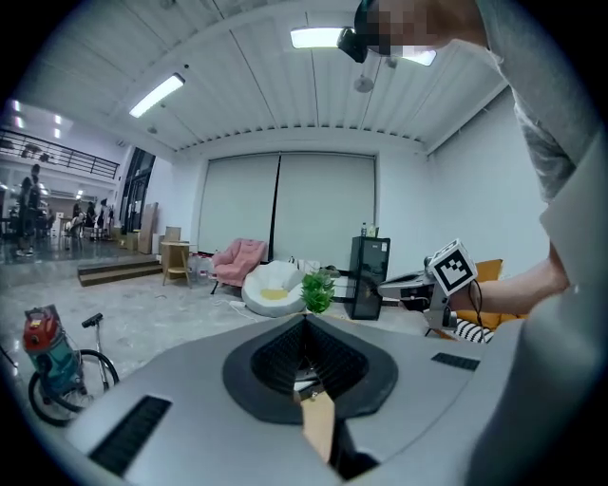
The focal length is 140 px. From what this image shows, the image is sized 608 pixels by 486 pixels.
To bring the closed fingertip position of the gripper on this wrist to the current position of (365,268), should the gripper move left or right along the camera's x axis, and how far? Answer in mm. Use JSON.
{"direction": "right", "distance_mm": 748}

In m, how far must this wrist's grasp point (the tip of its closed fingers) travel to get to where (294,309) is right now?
1.675

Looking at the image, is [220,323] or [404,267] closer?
[220,323]

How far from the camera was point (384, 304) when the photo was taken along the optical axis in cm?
206.4

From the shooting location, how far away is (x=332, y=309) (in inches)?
75.70

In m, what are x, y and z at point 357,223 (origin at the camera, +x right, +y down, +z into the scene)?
(0.926, -0.379, 2.298)

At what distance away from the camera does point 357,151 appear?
219.9 cm

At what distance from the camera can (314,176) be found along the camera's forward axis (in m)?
2.386

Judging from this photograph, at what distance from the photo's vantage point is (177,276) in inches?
84.62

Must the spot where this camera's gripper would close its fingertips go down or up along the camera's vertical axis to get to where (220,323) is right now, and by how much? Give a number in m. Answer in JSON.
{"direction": "down", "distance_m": 0.759}

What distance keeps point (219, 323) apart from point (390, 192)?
2934mm

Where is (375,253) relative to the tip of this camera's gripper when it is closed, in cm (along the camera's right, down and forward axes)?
(87.4, 4.0, 150.5)

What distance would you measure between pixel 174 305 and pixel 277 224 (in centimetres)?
197.4

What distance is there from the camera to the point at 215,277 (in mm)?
2139

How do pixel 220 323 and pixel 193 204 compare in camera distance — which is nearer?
pixel 220 323

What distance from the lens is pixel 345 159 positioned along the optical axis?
230.5 centimetres

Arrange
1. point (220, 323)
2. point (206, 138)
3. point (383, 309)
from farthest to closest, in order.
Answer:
point (206, 138) → point (383, 309) → point (220, 323)

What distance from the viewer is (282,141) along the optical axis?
2.193 meters

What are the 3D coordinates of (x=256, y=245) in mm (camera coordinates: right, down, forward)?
(-780, -13, 2369)

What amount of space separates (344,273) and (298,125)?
269.5cm

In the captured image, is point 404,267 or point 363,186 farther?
point 363,186

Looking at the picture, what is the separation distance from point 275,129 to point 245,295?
279.6 cm

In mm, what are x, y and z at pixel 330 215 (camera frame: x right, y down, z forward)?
(469, -509, 2363)

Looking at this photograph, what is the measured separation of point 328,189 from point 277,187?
2.960ft

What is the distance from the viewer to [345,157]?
230.5cm

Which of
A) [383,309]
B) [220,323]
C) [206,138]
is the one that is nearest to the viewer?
[220,323]

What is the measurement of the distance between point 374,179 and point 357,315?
2.208 m
